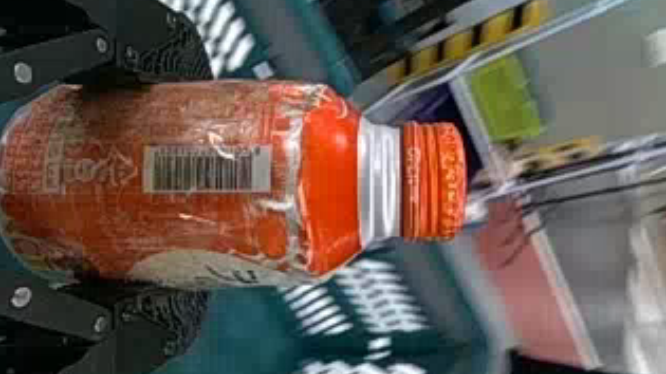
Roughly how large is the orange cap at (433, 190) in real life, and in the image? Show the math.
Physical size: about 3.7 cm
Edges: (433, 125), (433, 239)
Size in the image = 239 - 125 = 114 px
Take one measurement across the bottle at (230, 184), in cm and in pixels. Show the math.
Physical size: about 6.3 cm
Edges: (230, 81), (230, 284)
Size in the image = 284 - 81 = 203 px
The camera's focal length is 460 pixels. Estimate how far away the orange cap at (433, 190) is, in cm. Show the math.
Depth = focal length * physical size / size in the image = 460 * 3.7 / 114 = 14.9 cm
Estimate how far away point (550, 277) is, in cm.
323.1
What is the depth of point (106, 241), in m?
0.136
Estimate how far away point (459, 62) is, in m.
2.065
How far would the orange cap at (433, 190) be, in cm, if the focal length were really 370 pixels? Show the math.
Depth = focal length * physical size / size in the image = 370 * 3.7 / 114 = 12.0 cm
